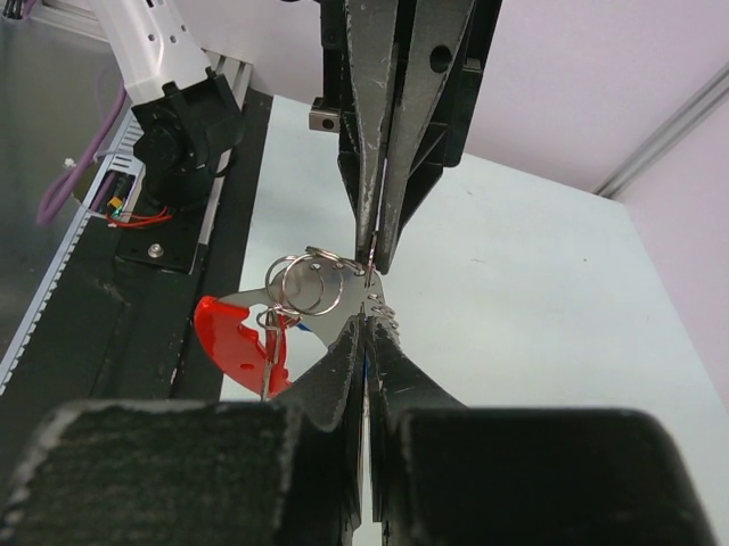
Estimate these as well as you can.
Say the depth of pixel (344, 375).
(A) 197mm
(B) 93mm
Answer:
B
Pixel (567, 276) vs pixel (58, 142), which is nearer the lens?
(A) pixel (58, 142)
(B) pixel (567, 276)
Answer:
A
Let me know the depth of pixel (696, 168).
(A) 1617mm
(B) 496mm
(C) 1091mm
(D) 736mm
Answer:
D
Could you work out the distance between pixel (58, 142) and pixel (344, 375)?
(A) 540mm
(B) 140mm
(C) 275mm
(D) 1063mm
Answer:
A
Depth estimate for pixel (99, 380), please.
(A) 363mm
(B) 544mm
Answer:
A
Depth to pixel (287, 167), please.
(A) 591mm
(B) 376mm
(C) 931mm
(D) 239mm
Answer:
A
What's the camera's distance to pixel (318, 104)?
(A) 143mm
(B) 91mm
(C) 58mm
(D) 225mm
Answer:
D
